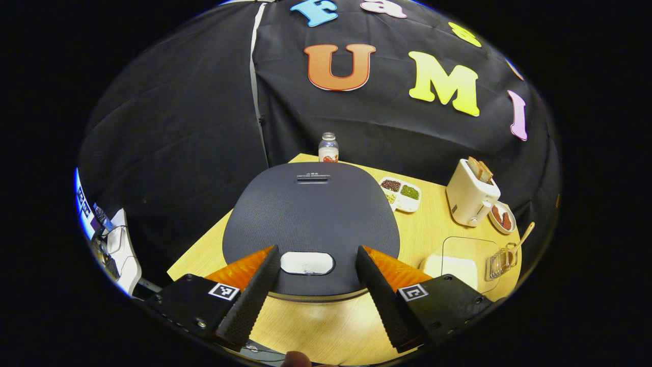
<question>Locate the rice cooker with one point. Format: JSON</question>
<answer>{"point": [311, 219]}</answer>
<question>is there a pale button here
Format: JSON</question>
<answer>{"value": true}</answer>
